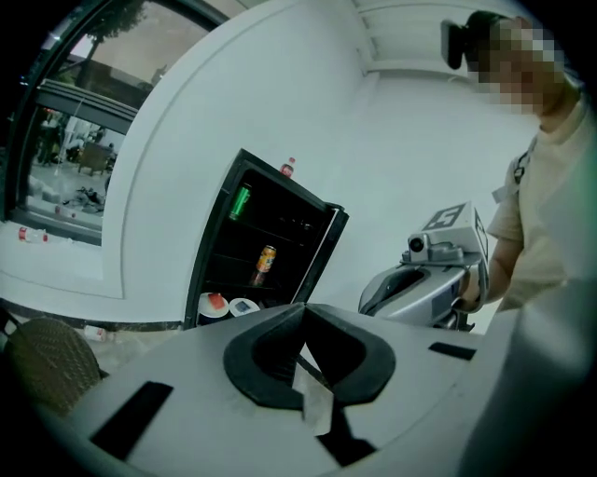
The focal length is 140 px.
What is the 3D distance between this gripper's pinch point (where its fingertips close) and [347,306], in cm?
77.2

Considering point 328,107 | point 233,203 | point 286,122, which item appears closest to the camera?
point 233,203

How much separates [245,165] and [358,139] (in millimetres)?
987

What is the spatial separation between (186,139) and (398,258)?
112.4cm

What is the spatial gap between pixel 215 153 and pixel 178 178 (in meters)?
0.19

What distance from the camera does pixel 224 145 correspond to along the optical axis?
0.51 m

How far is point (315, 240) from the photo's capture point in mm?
506

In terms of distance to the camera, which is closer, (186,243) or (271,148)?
(186,243)

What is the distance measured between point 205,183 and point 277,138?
433 mm

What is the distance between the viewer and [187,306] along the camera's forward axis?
31.2cm

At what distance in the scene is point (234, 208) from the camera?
1.436 ft

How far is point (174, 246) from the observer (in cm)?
50.3

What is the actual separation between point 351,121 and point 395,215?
34.85 inches

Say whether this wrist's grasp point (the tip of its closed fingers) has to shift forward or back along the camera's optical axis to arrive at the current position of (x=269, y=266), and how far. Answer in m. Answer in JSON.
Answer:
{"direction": "forward", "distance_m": 0.494}

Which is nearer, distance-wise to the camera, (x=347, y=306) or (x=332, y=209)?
(x=332, y=209)

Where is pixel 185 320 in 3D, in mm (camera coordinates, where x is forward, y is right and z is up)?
(319, -355, -261)

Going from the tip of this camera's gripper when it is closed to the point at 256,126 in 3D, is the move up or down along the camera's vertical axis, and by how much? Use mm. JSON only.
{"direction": "up", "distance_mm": 587}

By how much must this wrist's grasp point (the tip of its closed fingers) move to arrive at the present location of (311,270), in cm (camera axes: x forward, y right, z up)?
(39.2, 2.8, -7.3)

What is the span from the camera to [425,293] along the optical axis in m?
0.09

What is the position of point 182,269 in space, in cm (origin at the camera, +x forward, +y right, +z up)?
(54.7, -56.7, -16.2)

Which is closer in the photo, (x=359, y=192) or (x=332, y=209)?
(x=332, y=209)

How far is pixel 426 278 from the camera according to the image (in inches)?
4.16

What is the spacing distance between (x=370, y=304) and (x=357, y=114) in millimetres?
1440

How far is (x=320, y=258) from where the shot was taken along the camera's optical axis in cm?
50.0

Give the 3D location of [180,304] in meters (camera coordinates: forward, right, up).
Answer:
(0.568, -0.640, -0.364)

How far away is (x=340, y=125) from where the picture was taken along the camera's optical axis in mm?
913

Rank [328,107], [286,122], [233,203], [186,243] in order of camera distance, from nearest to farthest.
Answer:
1. [233,203]
2. [186,243]
3. [286,122]
4. [328,107]
